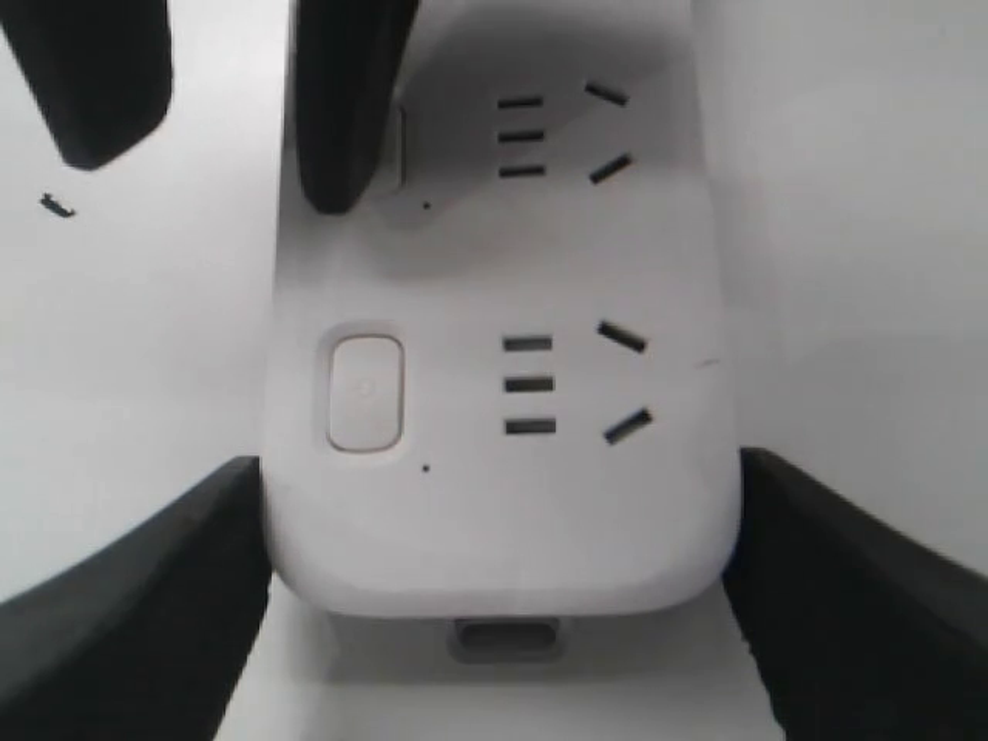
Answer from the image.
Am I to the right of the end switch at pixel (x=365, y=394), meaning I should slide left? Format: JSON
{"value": true}
